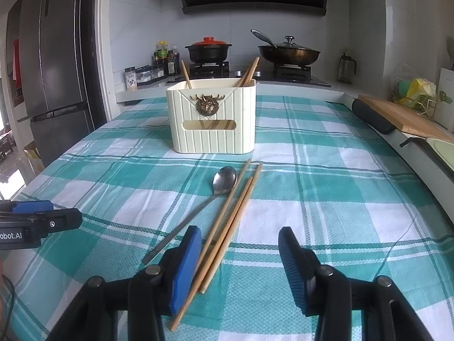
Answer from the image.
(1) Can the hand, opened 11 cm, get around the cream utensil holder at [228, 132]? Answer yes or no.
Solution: no
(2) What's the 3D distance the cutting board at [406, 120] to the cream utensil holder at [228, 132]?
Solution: 44.4 cm
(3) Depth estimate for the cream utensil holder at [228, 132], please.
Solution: I'd say 35.6 cm.
